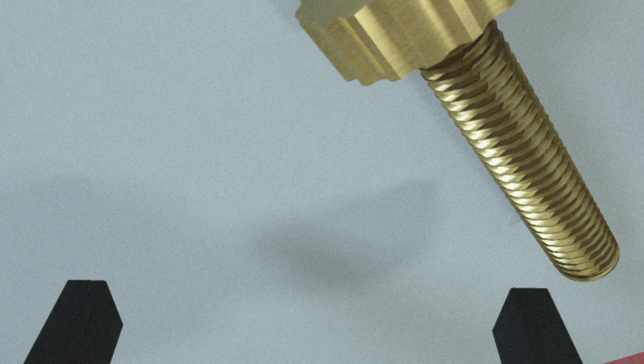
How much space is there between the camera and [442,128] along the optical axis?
0.127 m

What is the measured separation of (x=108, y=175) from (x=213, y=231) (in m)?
0.033

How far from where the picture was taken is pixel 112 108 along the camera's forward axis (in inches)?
4.82

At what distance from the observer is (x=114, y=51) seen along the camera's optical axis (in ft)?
0.371

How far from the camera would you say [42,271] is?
0.527ft

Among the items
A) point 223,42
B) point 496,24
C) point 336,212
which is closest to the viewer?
point 496,24

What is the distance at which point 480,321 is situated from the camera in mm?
181

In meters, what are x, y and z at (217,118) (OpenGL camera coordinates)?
(-0.025, 0.015, -0.125)

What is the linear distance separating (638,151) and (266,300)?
0.118 metres

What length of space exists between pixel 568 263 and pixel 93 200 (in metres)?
0.124

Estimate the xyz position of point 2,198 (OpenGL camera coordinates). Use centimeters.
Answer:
(-8.7, -0.4, -14.0)

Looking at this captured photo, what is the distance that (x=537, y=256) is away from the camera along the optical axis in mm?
159

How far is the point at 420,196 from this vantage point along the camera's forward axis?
14.2cm

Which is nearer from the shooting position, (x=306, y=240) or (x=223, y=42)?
(x=223, y=42)

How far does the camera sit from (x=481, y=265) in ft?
0.529

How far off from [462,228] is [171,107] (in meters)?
0.088

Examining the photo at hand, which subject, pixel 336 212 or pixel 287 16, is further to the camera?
pixel 336 212
